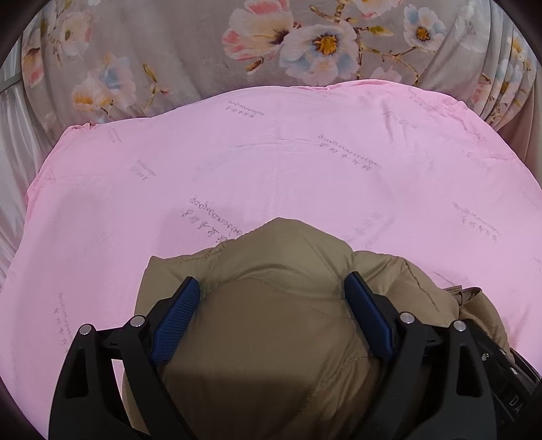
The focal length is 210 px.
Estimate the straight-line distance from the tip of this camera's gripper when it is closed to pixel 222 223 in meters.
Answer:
0.099

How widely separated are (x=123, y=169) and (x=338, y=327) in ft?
1.389

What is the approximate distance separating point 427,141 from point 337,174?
0.242 m

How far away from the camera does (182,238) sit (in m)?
0.202

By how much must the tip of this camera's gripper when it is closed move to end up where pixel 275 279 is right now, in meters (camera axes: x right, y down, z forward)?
(0.002, -0.004, -0.026)

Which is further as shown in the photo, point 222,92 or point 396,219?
point 222,92

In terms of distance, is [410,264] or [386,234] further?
[386,234]

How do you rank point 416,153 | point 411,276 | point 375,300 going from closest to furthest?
point 375,300 → point 411,276 → point 416,153

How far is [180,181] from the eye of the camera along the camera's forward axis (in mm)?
274

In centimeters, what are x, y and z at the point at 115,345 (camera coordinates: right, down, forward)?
(-6.0, 4.9, 5.2)

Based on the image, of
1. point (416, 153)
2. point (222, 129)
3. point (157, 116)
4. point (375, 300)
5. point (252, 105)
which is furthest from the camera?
point (157, 116)

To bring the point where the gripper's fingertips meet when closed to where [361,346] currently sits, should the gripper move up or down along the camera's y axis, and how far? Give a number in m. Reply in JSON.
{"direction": "down", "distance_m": 0.022}

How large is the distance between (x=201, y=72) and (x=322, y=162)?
417mm

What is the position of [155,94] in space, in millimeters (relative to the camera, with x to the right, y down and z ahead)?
(-321, -348, 436)

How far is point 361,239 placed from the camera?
7.26 inches

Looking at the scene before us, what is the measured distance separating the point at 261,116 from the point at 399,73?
0.458m

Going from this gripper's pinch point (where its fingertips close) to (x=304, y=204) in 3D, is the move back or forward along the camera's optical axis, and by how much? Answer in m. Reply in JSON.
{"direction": "forward", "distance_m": 0.090}

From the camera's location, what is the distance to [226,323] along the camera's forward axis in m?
0.091

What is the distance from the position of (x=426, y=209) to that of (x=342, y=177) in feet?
0.375

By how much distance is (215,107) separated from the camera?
0.403 m

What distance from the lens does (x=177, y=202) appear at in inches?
9.57

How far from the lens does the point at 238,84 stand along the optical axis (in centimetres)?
46.4

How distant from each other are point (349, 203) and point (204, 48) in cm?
48.8

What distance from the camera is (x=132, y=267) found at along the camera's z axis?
18.1cm

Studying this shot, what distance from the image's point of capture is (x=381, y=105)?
393 millimetres

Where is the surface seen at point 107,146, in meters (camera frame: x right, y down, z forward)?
(-0.392, -0.176, 0.360)
